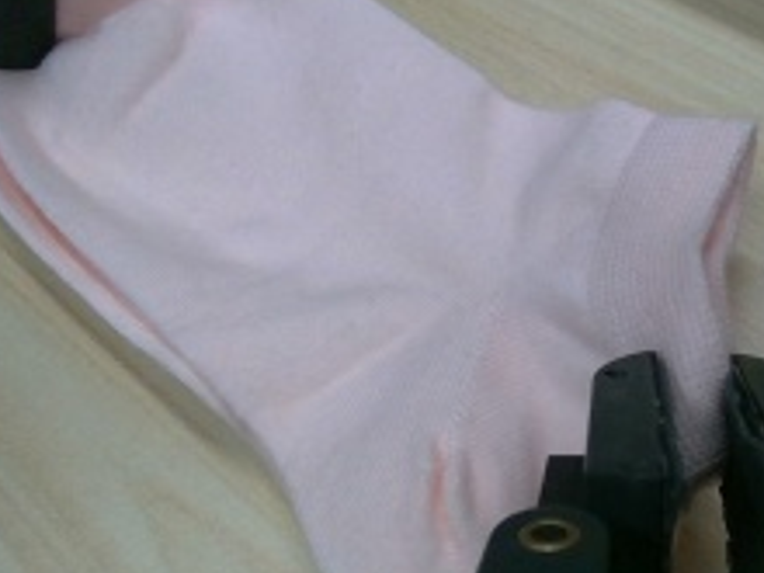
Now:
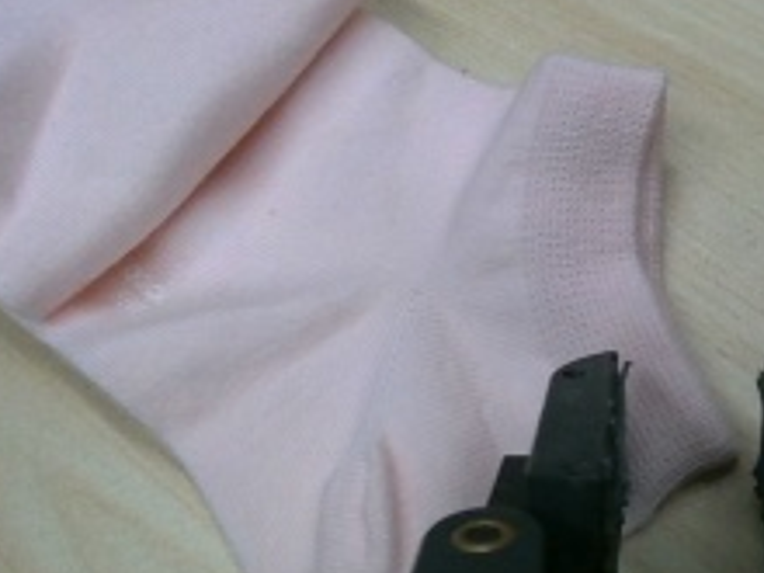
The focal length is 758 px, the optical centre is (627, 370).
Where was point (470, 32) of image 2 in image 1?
[518, 99]
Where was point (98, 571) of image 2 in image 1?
[180, 567]
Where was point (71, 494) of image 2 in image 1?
[156, 499]
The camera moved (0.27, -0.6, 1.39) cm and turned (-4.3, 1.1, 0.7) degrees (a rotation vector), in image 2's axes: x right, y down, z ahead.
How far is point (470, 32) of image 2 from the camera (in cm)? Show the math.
Same point in image 1: (518, 99)
Lens distortion: small
With the camera's turn undone = (518, 99) rotated by (4.3, -1.1, -0.7) degrees = (496, 34)
Disparity in x = 496 − 470 = 26 px
Pixels from centre = 496 − 627 = -131 px
Depth = (focal length × move right − pixels from centre × move ahead) / disparity = (758 × 0.27 − (-131) × 1.39) / 26 = (204.66 − (-182.09)) / 26 = 386.75 / 26 = 14.9 cm
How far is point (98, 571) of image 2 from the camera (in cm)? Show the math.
Same point in image 1: (180, 567)
Lens distortion: small
With the camera's turn undone = (180, 567) rotated by (4.3, -1.1, -0.7) degrees = (170, 515)
Disparity in x = 170 − 98 = 72 px
Pixels from centre = 170 − 627 = -457 px
Depth = (focal length × move right − pixels from centre × move ahead) / disparity = (758 × 0.27 − (-457) × 1.39) / 72 = (204.66 − (-635.23)) / 72 = 839.89 / 72 = 11.7 cm
